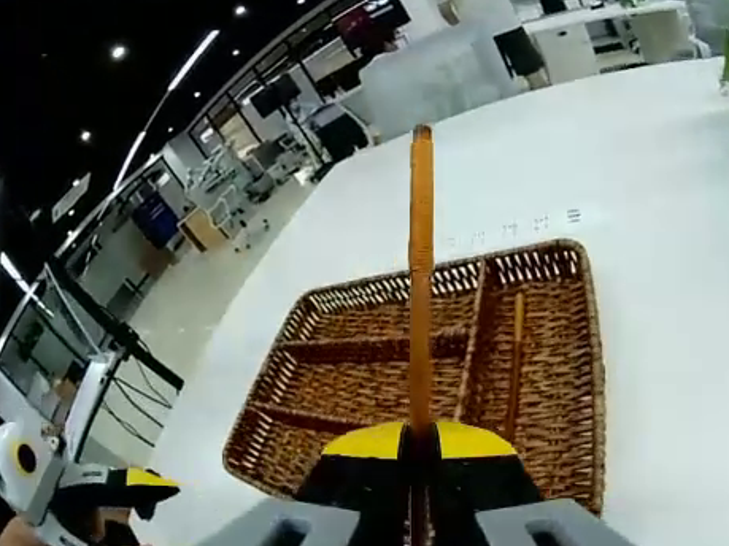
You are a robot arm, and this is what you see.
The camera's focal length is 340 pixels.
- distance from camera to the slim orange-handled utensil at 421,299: 10.4 cm
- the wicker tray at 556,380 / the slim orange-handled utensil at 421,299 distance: 19.2 cm
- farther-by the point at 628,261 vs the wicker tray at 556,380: 3.9 cm
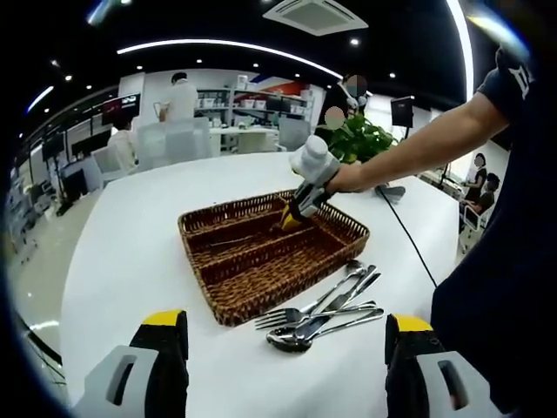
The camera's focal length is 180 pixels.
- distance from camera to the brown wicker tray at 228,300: 25.0 cm
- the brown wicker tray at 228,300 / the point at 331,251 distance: 22.1 cm
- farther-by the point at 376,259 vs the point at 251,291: 11.4 cm
